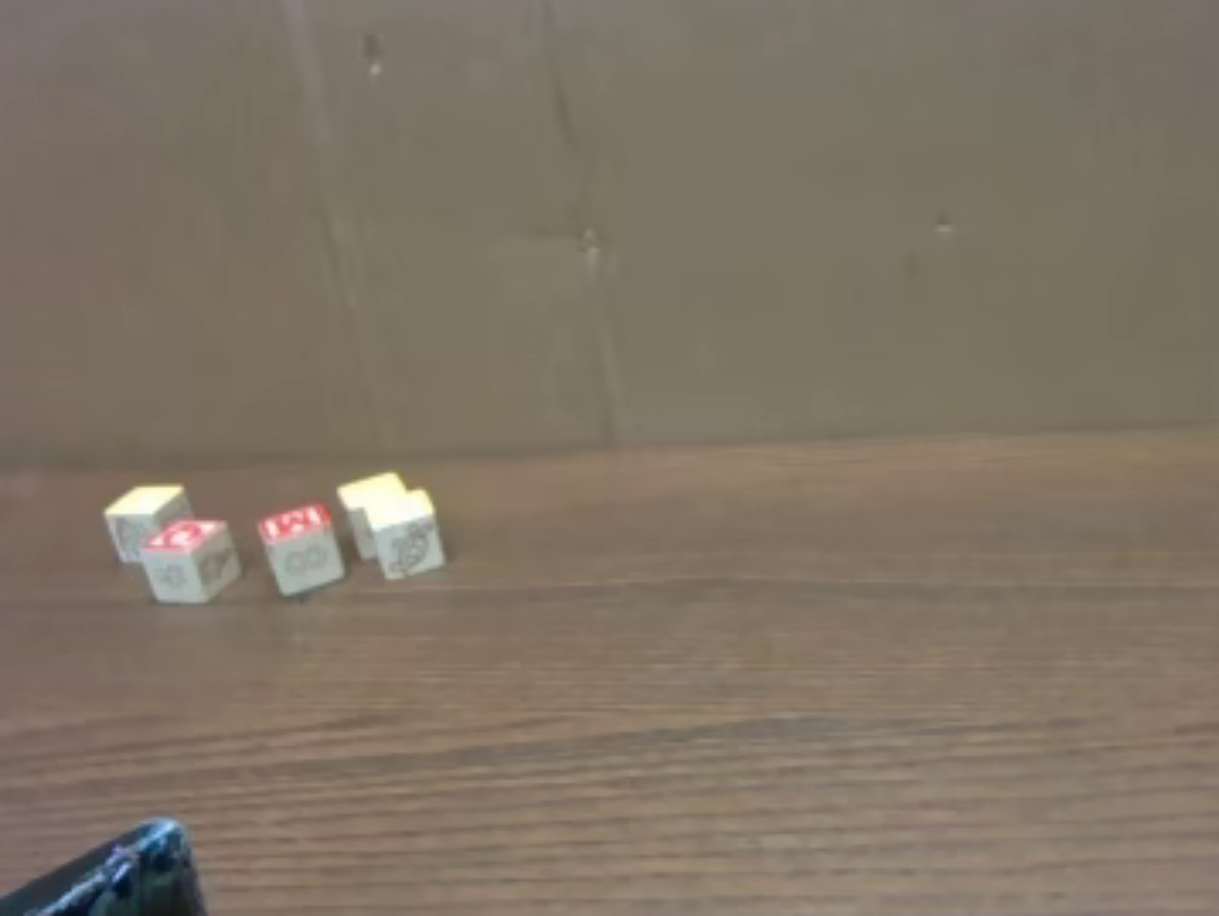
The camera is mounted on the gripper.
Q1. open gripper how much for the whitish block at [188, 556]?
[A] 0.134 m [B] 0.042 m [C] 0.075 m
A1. B

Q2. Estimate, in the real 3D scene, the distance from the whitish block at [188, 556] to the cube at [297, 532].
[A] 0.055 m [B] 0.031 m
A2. A

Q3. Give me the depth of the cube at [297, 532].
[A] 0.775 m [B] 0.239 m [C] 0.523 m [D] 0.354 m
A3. C

